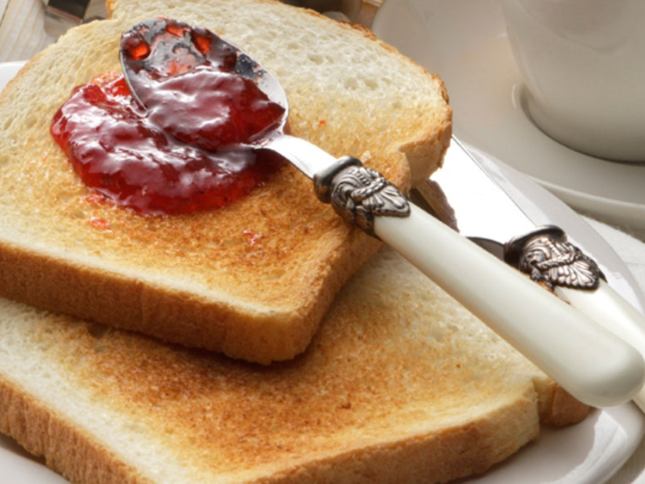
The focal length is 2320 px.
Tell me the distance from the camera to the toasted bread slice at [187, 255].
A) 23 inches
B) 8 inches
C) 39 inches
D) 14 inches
A)
